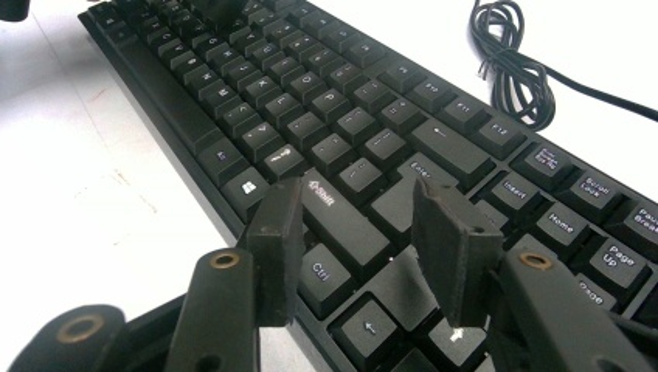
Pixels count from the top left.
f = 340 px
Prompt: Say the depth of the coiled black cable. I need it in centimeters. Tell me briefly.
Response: Depth: 18.1 centimeters.

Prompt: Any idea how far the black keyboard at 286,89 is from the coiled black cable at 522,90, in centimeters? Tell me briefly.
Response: Estimated: 12.7 centimeters.

